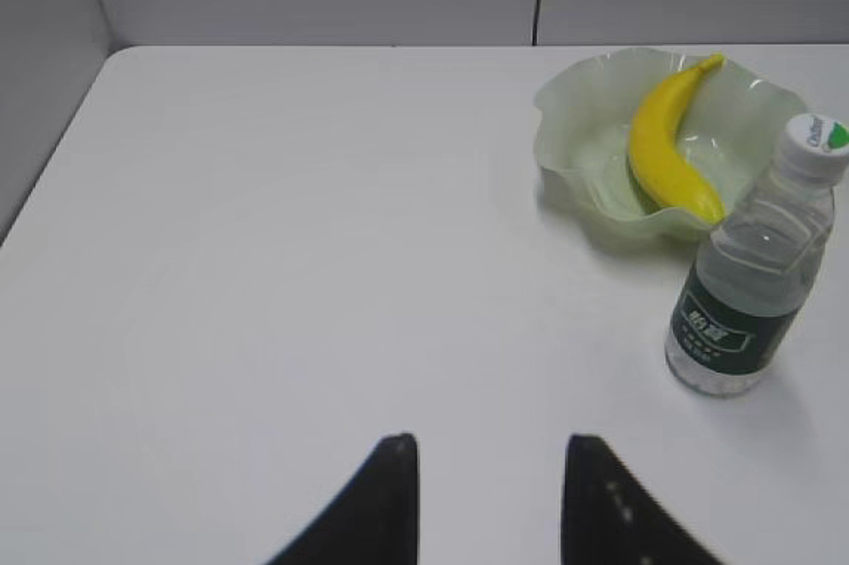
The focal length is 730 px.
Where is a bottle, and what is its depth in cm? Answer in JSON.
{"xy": [747, 281], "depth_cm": 33.7}
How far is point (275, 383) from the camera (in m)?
0.418
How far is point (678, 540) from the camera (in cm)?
8.5
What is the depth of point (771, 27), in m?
0.709
